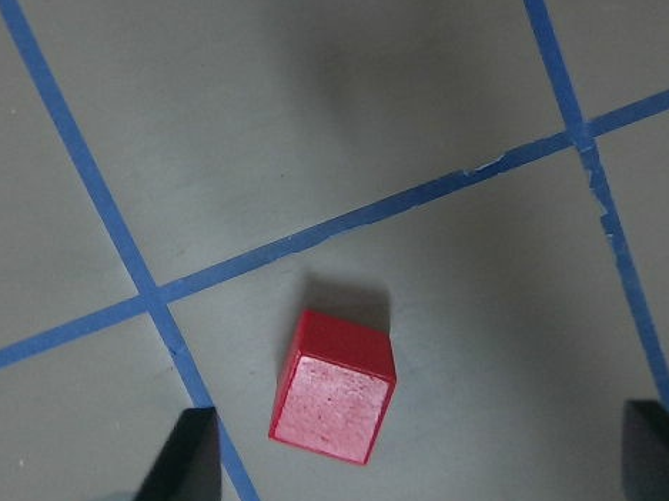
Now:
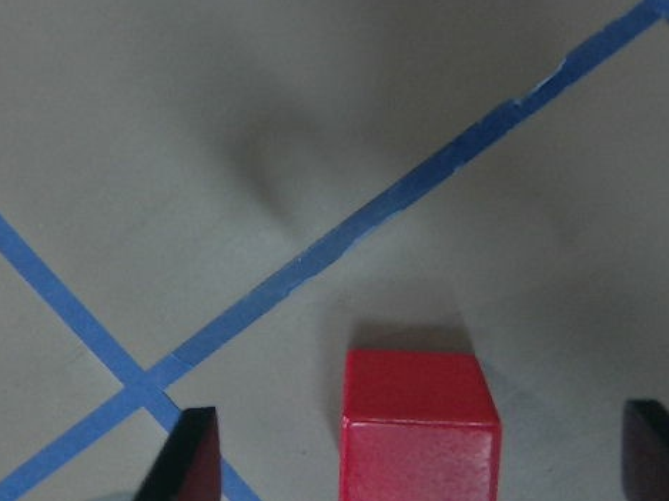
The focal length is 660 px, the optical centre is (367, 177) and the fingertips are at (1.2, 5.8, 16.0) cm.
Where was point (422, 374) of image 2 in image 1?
[352, 338]
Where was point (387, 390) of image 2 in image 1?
[327, 341]
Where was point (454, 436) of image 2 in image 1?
[364, 379]
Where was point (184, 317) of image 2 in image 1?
[197, 257]
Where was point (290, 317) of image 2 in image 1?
[270, 276]
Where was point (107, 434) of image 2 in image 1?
[116, 325]
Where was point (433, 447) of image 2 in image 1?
[349, 383]
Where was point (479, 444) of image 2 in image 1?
[379, 389]
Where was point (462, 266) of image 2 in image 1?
[398, 272]
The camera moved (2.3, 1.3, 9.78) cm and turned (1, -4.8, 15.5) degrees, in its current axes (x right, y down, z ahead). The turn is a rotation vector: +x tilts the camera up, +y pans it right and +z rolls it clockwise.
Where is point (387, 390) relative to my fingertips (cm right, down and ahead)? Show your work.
Match in image 1: (327, 341)
Lens distortion: small
Corrected for the turn = (327, 341) rotated by (-1, 4.8, -15.5) degrees = (429, 351)
Shift in x = 429 − 387 = 42 px
Pixels from centre = 429 − 367 = 62 px
Depth = (focal length × move right − pixels from centre × move ahead) / shift = (660 × 2.3 − 62 × 9.78) / 42 = (1518 − 606.36) / 42 = 911.64 / 42 = 21.7 cm
Right of the camera = (x − centre x) × depth / focal length = (387 − 367) × 21.7 / 660 = 0.7 cm
Down from the camera = (y − centre y) × depth / focal length = (390 − 177) × 21.7 / 660 = 7.0 cm
Offset = (right, down, depth) − fingertips = (0.7, 7.0, 21.7) − (1.2, 5.8, 16.0) = (-0.5, 1.2, 5.7) cm
Would closing now pinch that exact spot? no
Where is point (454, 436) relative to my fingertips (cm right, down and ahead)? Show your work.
Match in image 1: (364, 379)
Lens distortion: small
Corrected for the turn = (364, 379) rotated by (-1, 4.8, -15.5) degrees = (475, 379)
Shift in y = 379 − 436 = -57 px
Pixels from centre = 379 − 177 = 202 px
Depth = (focal length × move down − pixels from centre × move ahead) / shift = (660 × 1.3 − 202 × 9.78) / (-57) = (858 − 1975.56) / (-57) = -1117.56 / (-57) = 19.6 cm
Right of the camera = (x − centre x) × depth / focal length = (454 − 367) × 19.6 / 660 = 2.6 cm
Down from the camera = (y − centre y) × depth / focal length = (436 − 177) × 19.6 / 660 = 7.7 cm
Offset = (right, down, depth) − fingertips = (2.6, 7.7, 19.6) − (1.2, 5.8, 16.0) = (1.4, 1.9, 3.6) cm
Would closing now pinch that exact spot? no
